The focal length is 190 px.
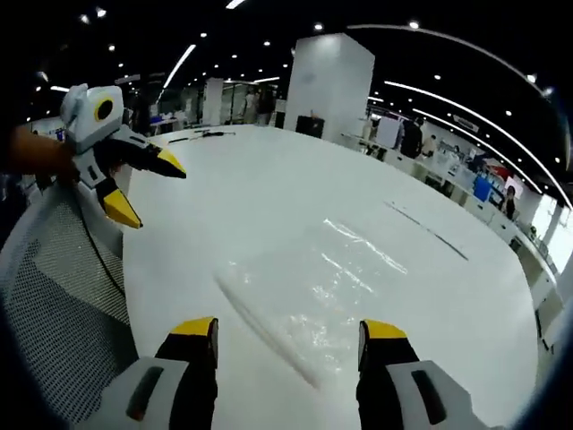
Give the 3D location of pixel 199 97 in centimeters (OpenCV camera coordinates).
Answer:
(-273.1, -410.0, 436.3)

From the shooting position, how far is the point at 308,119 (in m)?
2.30

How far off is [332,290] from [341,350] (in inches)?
3.06

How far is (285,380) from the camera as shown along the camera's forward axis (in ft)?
0.41

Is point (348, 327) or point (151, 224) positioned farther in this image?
point (151, 224)

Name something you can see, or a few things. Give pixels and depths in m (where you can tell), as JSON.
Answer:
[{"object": "chair", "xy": [64, 287]}, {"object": "white pillar", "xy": [327, 85], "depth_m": 2.048}, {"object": "bag", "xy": [313, 287], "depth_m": 0.219}]

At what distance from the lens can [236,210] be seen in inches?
13.08

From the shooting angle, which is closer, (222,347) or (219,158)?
(222,347)

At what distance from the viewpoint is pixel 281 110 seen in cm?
298.5

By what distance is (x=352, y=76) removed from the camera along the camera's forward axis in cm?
197.4

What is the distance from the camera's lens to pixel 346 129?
2442mm

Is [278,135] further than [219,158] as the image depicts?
Yes

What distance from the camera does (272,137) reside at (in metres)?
1.07

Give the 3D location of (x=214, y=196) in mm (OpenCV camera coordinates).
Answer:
(-149, -67, 364)

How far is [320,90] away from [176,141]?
2268mm

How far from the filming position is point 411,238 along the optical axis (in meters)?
0.34

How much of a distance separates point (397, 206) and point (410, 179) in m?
0.51

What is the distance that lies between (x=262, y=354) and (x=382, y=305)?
0.15 m
